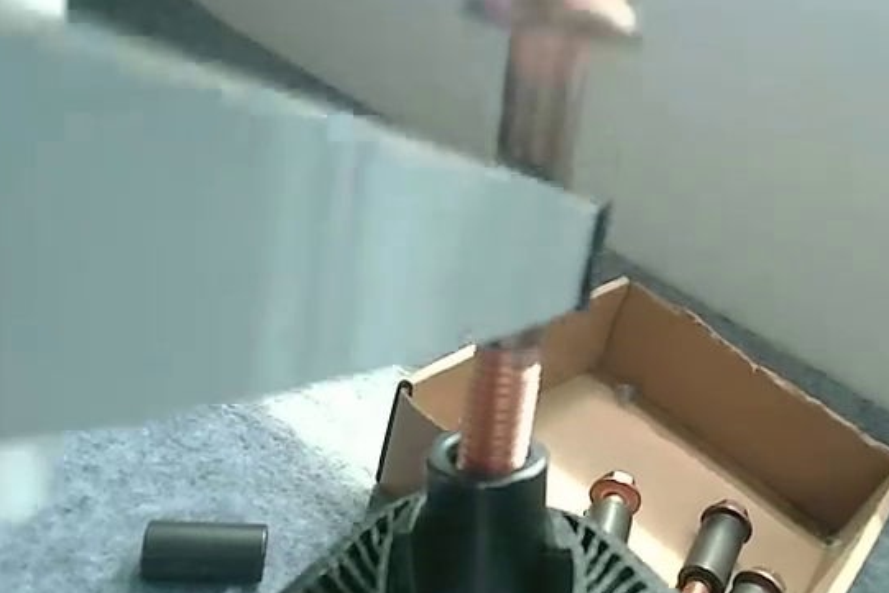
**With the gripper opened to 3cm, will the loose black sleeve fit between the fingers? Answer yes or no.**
Yes

